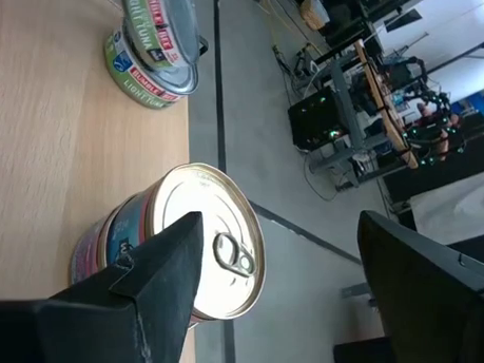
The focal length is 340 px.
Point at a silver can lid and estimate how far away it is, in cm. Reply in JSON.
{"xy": [196, 189], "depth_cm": 19.1}
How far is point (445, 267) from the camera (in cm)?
6.9
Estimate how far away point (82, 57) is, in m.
0.274
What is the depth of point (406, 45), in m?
3.901
